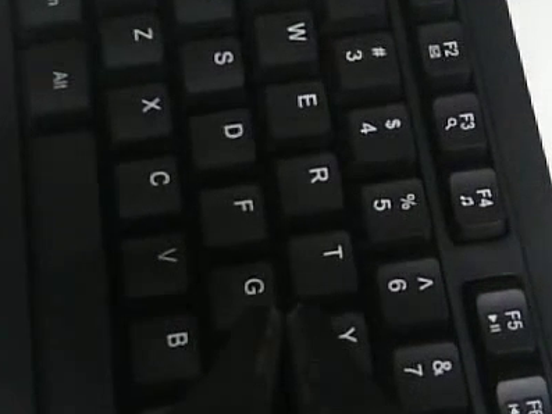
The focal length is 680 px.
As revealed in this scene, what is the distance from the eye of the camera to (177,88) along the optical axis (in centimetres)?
16.6

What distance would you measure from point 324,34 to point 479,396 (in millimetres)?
92

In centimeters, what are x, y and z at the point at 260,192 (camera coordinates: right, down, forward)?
(-0.4, -0.3, 15.9)

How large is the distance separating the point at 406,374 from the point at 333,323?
1.9 centimetres

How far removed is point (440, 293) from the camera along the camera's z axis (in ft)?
0.500

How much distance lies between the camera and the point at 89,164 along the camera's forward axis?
0.160 metres

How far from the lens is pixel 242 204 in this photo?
0.518 ft

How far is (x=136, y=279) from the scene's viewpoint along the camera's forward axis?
0.154 meters

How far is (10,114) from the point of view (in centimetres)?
16.7

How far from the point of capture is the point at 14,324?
15.5 cm

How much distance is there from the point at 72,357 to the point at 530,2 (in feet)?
0.503

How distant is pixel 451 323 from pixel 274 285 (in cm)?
4.0

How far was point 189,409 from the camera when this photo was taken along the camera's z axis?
8.1 cm

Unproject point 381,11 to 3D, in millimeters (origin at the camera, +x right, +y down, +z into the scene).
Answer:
(26, -48, 169)

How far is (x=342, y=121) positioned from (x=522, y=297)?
57mm

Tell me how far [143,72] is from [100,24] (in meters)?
0.017

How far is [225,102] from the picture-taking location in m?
0.164

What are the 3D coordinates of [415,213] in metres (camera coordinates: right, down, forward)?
(0.032, 0.001, 0.157)
